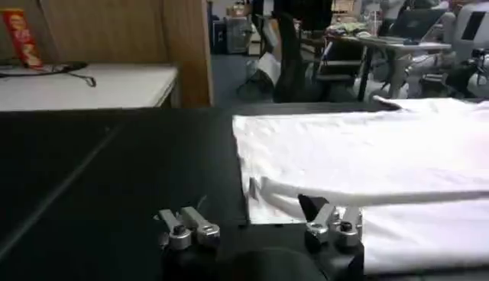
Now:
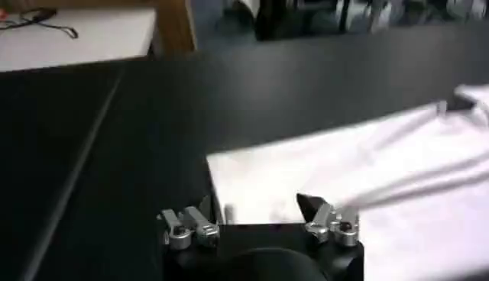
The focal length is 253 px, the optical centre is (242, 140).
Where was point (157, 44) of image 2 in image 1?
[175, 99]
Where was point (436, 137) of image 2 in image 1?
out of view
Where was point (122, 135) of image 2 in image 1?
[100, 190]
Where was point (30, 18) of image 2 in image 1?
[61, 68]
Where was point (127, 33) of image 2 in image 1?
[145, 85]
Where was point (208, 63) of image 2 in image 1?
[220, 119]
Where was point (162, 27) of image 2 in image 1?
[183, 85]
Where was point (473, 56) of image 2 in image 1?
out of view
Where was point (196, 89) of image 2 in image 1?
[201, 145]
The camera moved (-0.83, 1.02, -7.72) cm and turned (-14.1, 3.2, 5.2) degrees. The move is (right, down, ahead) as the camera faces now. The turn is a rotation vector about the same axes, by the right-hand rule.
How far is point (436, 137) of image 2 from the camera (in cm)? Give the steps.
Same point in image 1: out of view, so can't triangulate
Estimated depth ≈ 32.8 cm
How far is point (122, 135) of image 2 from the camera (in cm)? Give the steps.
Same point in image 1: (100, 190)
Lens distortion: small
With the camera's turn undone = (100, 190) rotated by (14.1, -3.2, -5.2) degrees = (87, 141)
Parallax in x = 87 − 122 = -35 px
Pixels from centre = 87 − 242 = -155 px
Depth = (focal length × move right − pixels from centre × move ahead) ÷ parallax = (253 × (-0.83) − (-155) × (-7.72)) ÷ (-35) = (-209.99 − 1196.6) ÷ (-35) = -1406.59 ÷ (-35) = 40.2 cm
